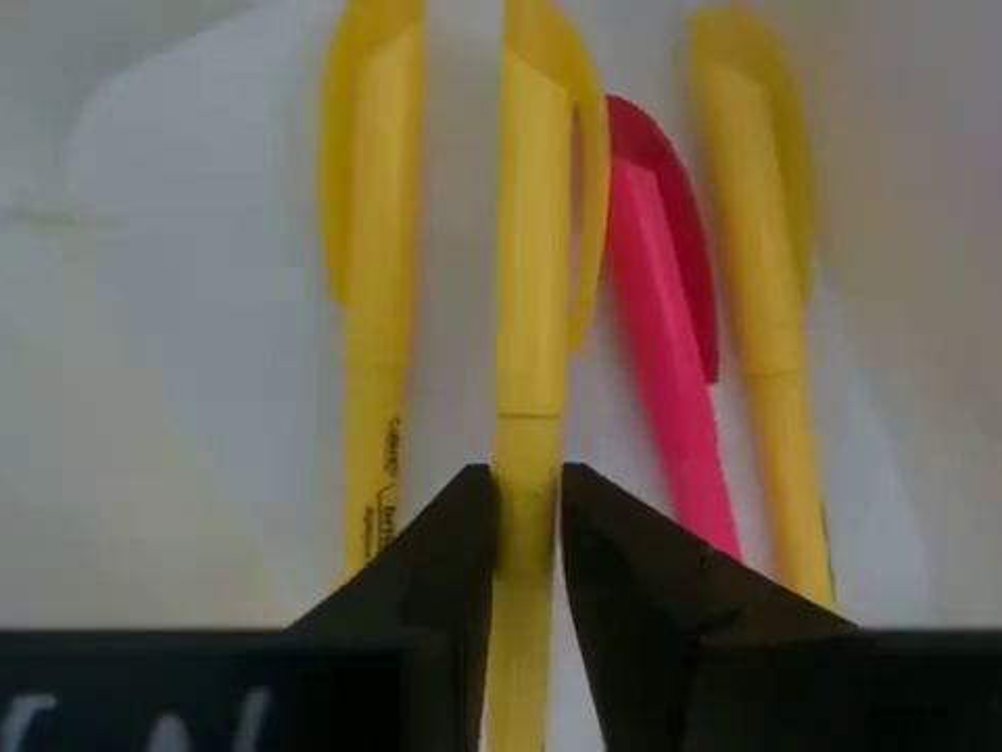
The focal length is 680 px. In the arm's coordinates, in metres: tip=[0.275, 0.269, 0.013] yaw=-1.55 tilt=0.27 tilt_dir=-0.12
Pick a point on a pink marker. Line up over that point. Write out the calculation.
Pink marker: pixel (656, 230)
Where the gripper would land: (531, 500)
Offset right in the image ≈ 0.021 m
Offset up in the image ≈ 0.044 m
Image right, in the arm's axes = (cos(yaw), sin(yaw)) = (cos(-1.55), sin(-1.55)) = (0.021, -1.000)
Image up, in the arm's axes = (-sin(yaw), cos(yaw)) = (1.000, 0.021)
Move = offset right × image right + offset up × image up = 0.021 × (0.021, -1.000) + 0.044 × (1.000, 0.021) = (0.044, -0.020) m
New position = tip + move = (0.275, 0.269) + (0.044, -0.020) = (0.319, 0.249) m
Length of the move = √(0.044² + (-0.020)²) = 0.048 m
Lined up already (within 0.02 m)? 0.048 ≥ 0.02, so no
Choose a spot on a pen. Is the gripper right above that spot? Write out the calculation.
Pen: pixel (372, 65)
Where the gripper would land: (531, 500)
Offset right in the image ≈ -0.025 m
Offset up in the image ≈ 0.068 m
Image right, in the arm's axes = (cos(yaw), sin(yaw)) = (cos(-1.55), sin(-1.55)) = (0.021, -1.000)
Image up, in the arm's axes = (-sin(yaw), cos(yaw)) = (1.000, 0.021)
Move = offset right × image right + offset up × image up = -0.025 × (0.021, -1.000) + 0.068 × (1.000, 0.021) = (0.067, 0.026) m
New position = tip + move = (0.275, 0.269) + (0.067, 0.026) = (0.342, 0.295) m
Length of the move = √(0.067² + 0.026²) = 0.072 m
Lined up (within 0.02 m)? 0.072 ≥ 0.02, so no
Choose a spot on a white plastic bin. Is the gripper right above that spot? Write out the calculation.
White plastic bin: pixel (67, 316)
Where the gripper would land: (531, 500)
Offset right in the image ≈ -0.078 m
Offset up in the image ≈ 0.030 m
Image right, in the arm's axes = (cos(yaw), sin(yaw)) = (cos(-1.55), sin(-1.55)) = (0.021, -1.000)
Image up, in the arm's axes = (-sin(yaw), cos(yaw)) = (1.000, 0.021)
Move = offset right × image right + offset up × image up = -0.078 × (0.021, -1.000) + 0.030 × (1.000, 0.021) = (0.028, 0.079) m
New position = tip + move = (0.275, 0.269) + (0.028, 0.079) = (0.303, 0.348) m
Length of the move = √(0.028² + 0.079²) = 0.084 m
Lined up (within 0.02 m)? 0.084 ≥ 0.02, so no
